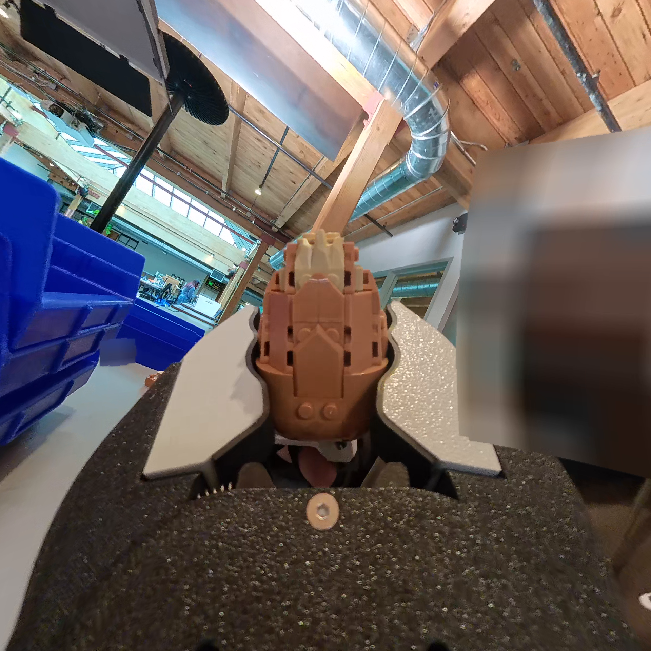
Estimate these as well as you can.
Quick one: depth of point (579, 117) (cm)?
~197.6 cm.

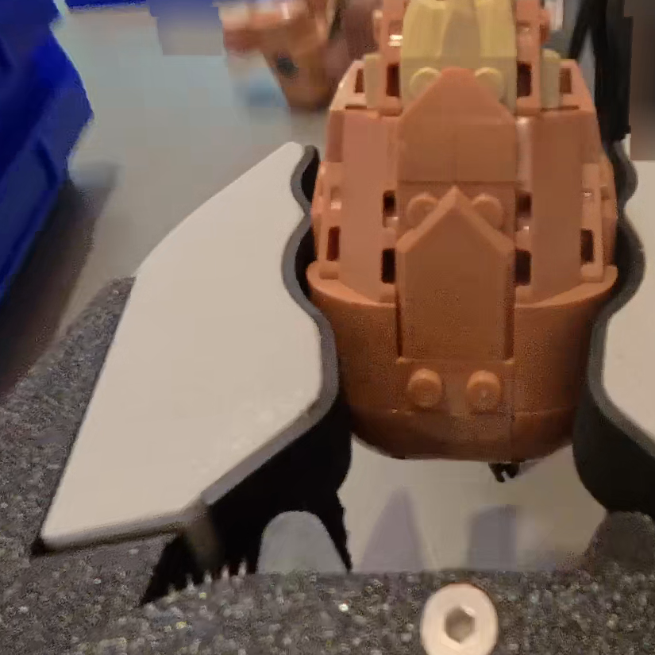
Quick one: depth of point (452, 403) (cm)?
~9.3 cm.

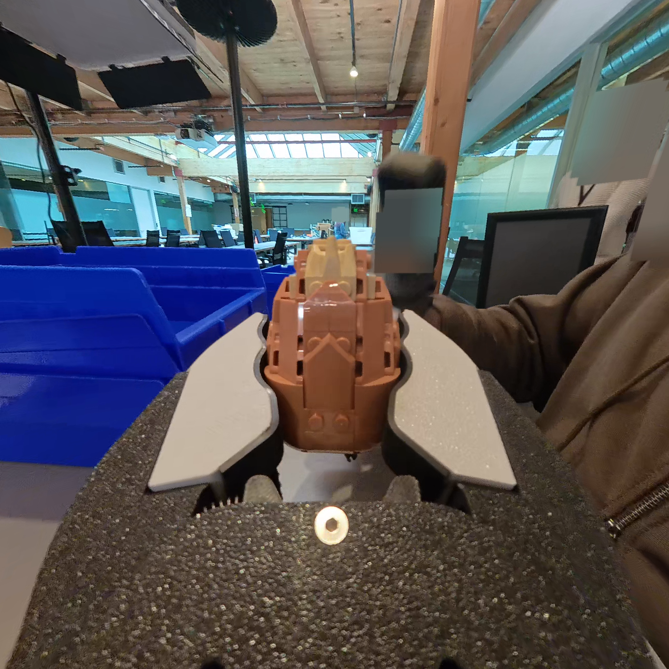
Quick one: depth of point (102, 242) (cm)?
~268.7 cm.

